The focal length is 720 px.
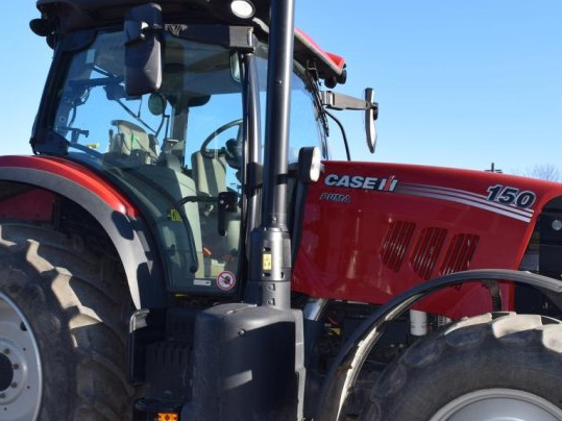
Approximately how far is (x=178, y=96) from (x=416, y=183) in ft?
4.49

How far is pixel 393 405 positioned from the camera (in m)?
2.97

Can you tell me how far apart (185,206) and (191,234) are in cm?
16

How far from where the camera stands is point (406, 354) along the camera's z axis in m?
3.03

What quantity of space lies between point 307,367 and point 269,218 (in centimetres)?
84

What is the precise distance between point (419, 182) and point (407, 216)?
189mm

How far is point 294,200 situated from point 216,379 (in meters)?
1.13

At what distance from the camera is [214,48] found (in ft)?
12.8

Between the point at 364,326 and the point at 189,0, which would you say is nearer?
the point at 364,326

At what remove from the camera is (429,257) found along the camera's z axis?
3.71 metres

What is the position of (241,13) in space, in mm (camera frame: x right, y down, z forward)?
(-202, -1008, 3756)

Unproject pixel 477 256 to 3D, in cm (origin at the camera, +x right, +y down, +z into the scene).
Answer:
(99, 23, 362)

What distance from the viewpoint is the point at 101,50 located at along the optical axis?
4.28 metres

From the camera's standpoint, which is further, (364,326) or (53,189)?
(53,189)

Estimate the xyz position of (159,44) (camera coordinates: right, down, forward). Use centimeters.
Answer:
(-59, -80, 355)

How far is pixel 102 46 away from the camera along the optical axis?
14.0 ft

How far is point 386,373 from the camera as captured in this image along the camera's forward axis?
3.07m

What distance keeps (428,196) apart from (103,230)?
172cm

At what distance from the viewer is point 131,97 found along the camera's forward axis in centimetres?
384

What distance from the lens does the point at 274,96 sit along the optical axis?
11.4 ft

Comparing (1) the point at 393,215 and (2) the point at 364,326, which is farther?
(1) the point at 393,215
